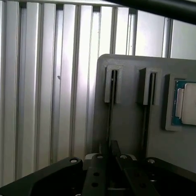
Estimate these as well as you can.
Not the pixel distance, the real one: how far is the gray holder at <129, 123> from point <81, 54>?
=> 9.2 cm
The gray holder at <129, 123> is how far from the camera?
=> 17.4 cm
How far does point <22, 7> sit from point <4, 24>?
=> 2.7 cm
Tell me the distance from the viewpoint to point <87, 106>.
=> 18.1 cm
